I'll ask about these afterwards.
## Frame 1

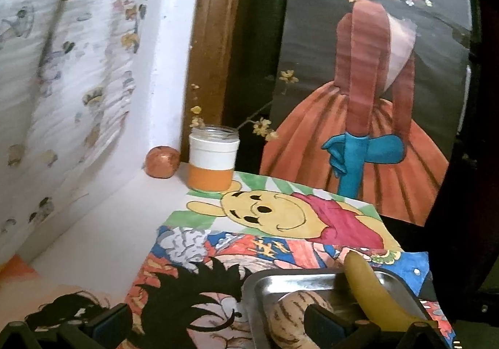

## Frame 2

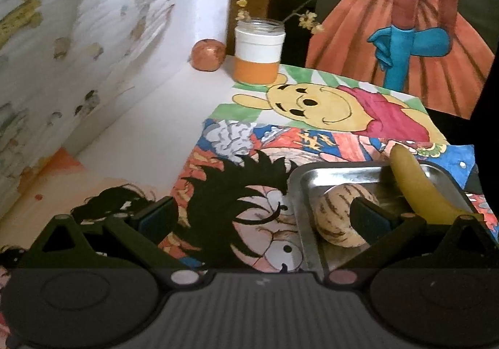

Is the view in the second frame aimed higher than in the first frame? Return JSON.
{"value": "no"}
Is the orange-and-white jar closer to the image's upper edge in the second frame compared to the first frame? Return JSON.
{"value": "yes"}
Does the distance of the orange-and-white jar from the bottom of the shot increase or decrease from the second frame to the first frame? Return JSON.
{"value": "decrease"}
